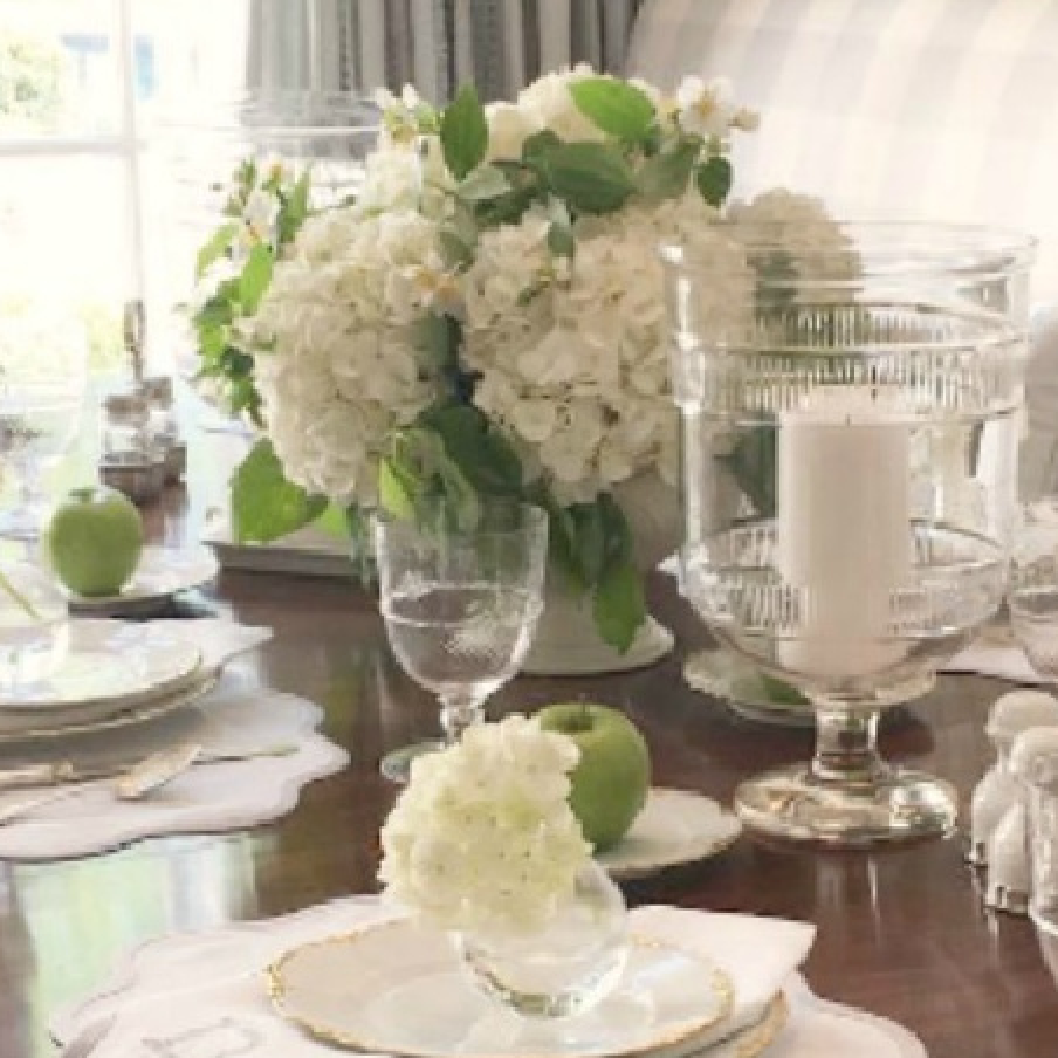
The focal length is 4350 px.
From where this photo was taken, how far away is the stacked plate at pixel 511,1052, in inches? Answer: 74.3 inches
